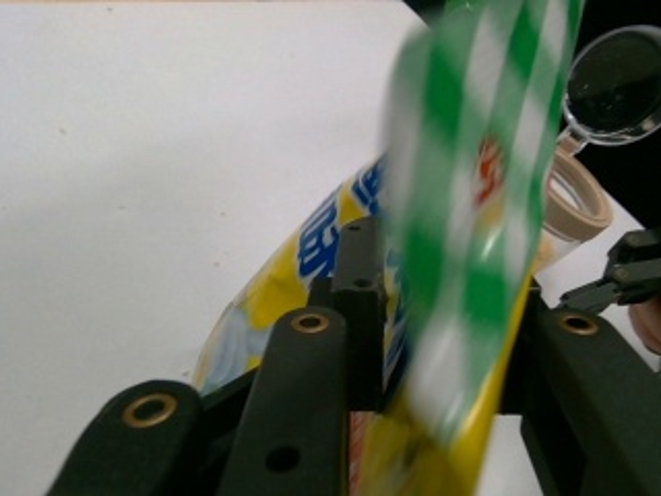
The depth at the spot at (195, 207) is 26.4 cm.
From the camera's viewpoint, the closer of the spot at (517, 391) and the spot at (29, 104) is the spot at (517, 391).
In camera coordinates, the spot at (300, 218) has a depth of 29.7 cm.
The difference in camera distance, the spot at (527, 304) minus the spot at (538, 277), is -30.1 cm.
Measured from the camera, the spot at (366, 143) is 37.8 cm away.
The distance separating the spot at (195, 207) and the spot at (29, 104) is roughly 10.2 cm.
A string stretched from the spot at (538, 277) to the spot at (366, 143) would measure 19.0 cm.
